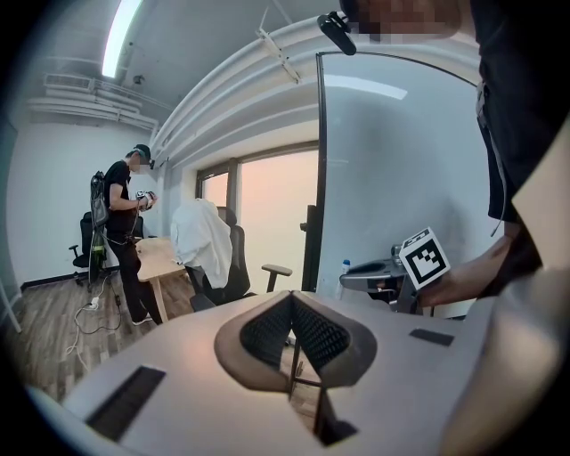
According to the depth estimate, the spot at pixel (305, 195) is 3.8 feet from the camera.
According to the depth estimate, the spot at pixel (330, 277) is 1.1 feet from the camera.
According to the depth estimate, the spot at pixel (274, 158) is 4.2 feet from the camera.
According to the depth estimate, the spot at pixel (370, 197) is 0.9 feet from the camera.
